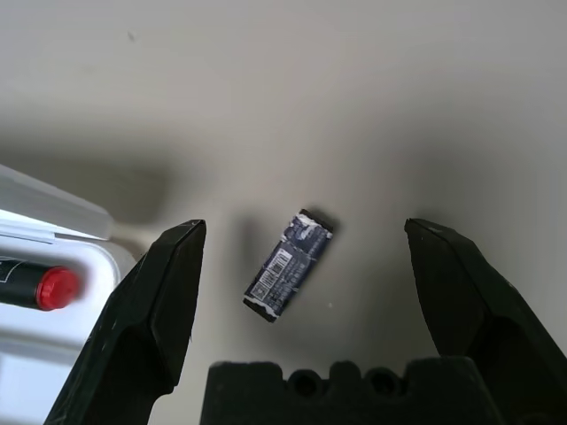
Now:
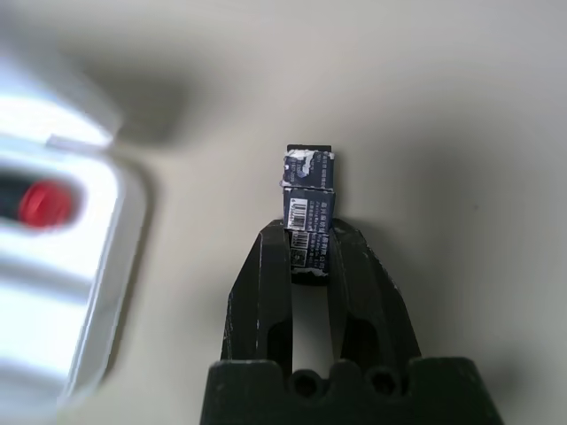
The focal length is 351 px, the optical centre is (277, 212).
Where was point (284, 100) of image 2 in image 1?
[248, 171]
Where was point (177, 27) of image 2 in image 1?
[151, 118]
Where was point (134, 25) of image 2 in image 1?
[115, 121]
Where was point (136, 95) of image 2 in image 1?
[124, 180]
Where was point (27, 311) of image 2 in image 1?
[51, 379]
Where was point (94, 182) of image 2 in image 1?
[96, 263]
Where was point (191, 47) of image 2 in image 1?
[165, 134]
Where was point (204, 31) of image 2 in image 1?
[174, 119]
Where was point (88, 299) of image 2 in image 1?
hidden
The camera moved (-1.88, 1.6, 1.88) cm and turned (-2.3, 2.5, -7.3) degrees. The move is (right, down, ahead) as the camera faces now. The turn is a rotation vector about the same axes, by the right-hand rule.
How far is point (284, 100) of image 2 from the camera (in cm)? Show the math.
Match in image 1: (248, 171)
Lens distortion: small
Without the rotation = (248, 171) rotated by (2.3, -2.5, 7.3) degrees = (239, 152)
Parallax in y = 152 − 100 = 52 px
Pixels from centre = 152 − 212 = -60 px
Depth = (focal length × move down − pixels from centre × move ahead) / parallax = (351 × 1.6 − (-60) × 1.88) / 52 = (561.6 − (-112.8)) / 52 = 674.4 / 52 = 13.0 cm
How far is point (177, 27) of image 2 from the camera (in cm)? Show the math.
Match in image 1: (151, 118)
Lens distortion: small
Without the rotation = (151, 118) rotated by (2.3, -2.5, 7.3) degrees = (146, 84)
Parallax in y = 84 − 27 = 57 px
Pixels from centre = 84 − 212 = -128 px
Depth = (focal length × move down − pixels from centre × move ahead) / parallax = (351 × 1.6 − (-128) × 1.88) / 57 = (561.6 − (-240.64)) / 57 = 802.24 / 57 = 14.1 cm
